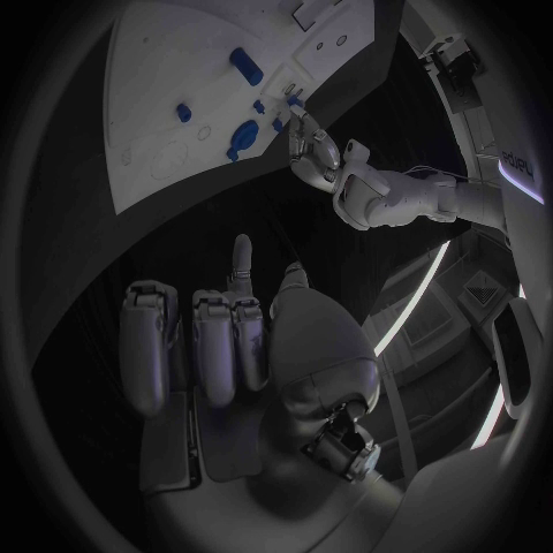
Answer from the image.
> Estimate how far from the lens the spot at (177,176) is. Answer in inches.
8.6 in
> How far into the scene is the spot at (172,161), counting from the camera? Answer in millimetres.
179 mm
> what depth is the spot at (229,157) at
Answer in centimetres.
27.8 cm
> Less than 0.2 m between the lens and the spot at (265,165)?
no
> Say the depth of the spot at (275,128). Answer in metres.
0.290 m
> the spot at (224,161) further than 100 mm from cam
yes
